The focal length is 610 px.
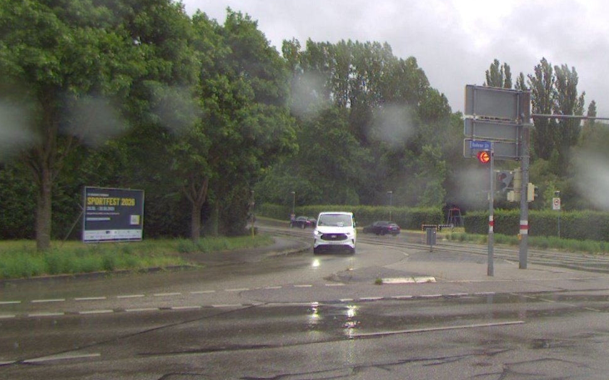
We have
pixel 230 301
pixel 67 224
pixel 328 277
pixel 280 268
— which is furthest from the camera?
pixel 67 224

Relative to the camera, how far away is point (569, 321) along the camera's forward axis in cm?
859

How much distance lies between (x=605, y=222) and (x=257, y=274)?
42.9 meters

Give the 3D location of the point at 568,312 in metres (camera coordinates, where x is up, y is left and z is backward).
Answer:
(-1.93, -4.28, -9.43)

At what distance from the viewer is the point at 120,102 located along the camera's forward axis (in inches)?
851

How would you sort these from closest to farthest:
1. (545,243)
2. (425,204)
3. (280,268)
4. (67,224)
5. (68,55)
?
(280,268), (68,55), (545,243), (67,224), (425,204)

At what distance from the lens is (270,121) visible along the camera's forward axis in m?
30.2

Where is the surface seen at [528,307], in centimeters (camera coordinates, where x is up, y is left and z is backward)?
(-390, -770, -2010)

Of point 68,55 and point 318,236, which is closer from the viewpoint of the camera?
point 68,55

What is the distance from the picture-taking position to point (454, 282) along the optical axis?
14.0m

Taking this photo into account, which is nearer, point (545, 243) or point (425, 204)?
point (545, 243)

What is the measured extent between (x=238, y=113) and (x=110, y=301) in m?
18.8

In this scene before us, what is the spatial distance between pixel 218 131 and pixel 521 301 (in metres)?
15.4

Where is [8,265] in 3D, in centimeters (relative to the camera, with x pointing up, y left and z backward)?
(-174, 679, -1573)

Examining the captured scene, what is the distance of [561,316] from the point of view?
917cm

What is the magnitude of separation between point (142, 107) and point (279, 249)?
7.98 metres

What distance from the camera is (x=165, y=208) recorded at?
43314 mm

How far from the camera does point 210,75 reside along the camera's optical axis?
97.4ft

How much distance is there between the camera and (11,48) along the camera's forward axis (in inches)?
760

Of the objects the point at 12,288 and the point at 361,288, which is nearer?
the point at 361,288

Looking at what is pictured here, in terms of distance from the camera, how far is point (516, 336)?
20.3 metres

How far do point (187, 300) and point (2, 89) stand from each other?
50.4 ft

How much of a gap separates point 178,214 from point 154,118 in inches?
937
